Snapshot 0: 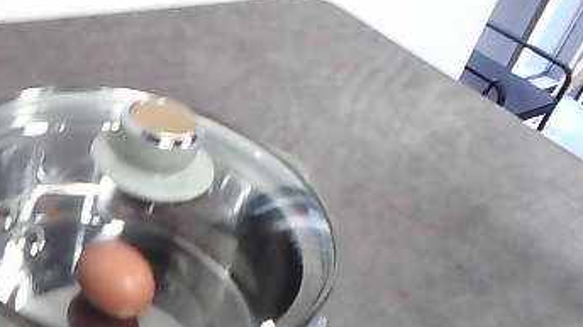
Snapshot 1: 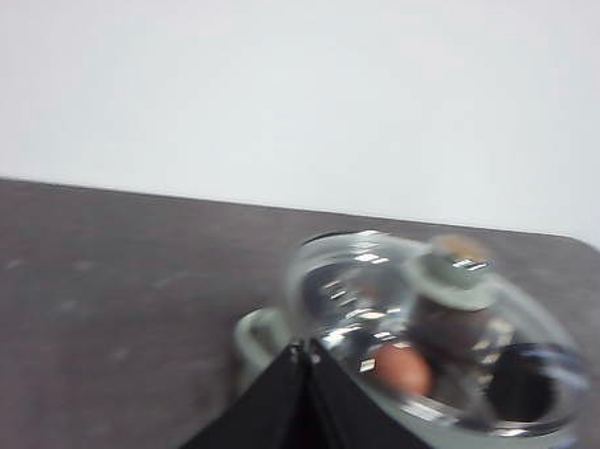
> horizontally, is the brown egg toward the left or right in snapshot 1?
Right
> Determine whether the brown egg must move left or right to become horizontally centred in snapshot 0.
Right
